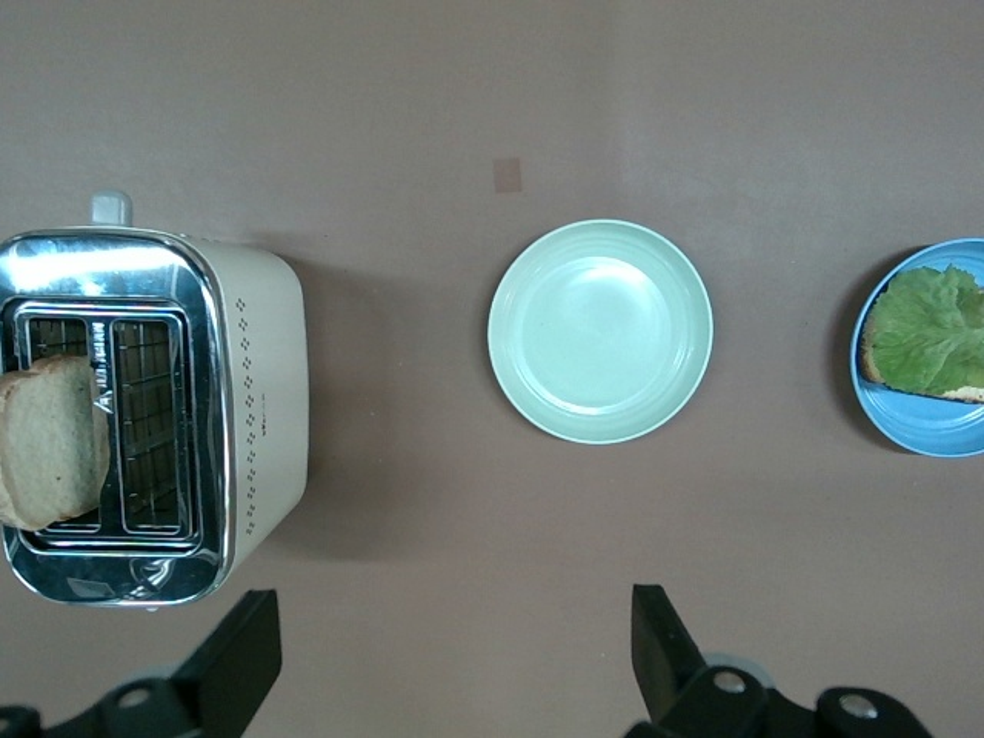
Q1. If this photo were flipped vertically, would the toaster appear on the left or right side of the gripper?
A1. left

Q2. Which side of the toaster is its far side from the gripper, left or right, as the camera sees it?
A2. left

